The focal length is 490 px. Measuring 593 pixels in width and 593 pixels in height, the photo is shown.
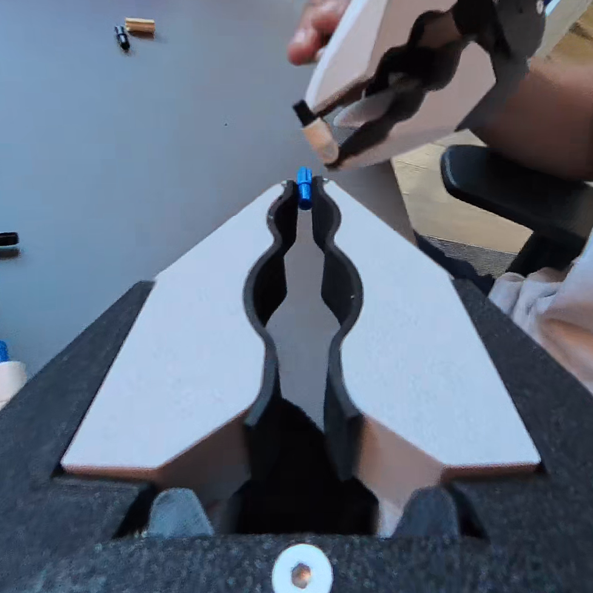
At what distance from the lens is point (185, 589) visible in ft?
0.175

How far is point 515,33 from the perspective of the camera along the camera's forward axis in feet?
0.683

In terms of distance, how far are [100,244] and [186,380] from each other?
0.137 m

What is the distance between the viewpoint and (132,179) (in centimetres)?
21.9

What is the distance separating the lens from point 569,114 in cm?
37.7

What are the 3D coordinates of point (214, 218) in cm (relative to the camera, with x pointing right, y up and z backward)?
(-3.8, 3.8, -22.5)

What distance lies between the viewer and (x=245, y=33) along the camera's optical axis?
1.060 feet

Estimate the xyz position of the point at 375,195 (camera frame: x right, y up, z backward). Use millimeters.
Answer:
(47, 62, -283)

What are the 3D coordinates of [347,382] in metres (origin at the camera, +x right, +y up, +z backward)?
(0.008, -0.012, -0.076)

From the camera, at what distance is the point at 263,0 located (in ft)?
1.185

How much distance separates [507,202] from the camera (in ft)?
1.408

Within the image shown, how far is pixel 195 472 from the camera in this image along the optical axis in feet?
0.227

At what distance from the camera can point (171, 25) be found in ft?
0.968
